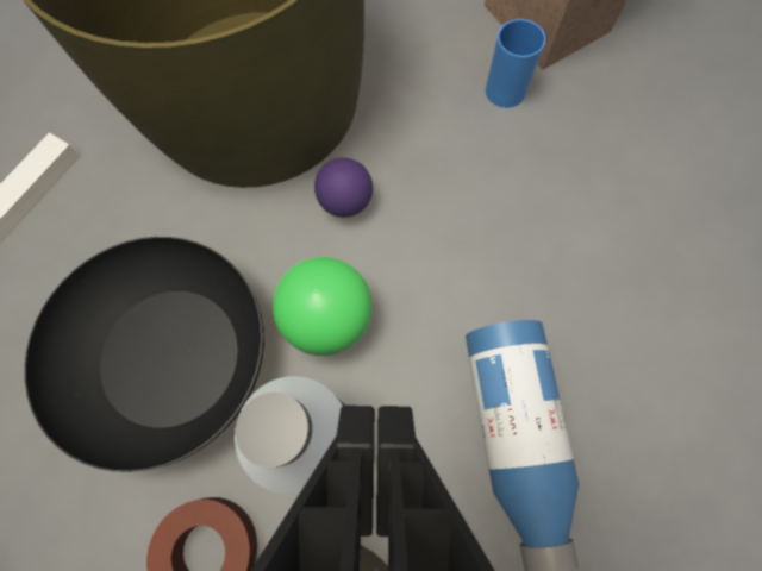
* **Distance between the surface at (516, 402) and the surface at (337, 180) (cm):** 18.5 cm
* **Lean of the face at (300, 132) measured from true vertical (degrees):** 5 degrees
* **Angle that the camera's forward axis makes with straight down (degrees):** 18 degrees
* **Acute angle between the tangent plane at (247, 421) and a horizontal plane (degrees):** 0 degrees
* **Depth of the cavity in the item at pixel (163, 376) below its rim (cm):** 3.7 cm
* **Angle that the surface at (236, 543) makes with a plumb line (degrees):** 90 degrees
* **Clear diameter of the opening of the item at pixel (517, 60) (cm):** 3.2 cm
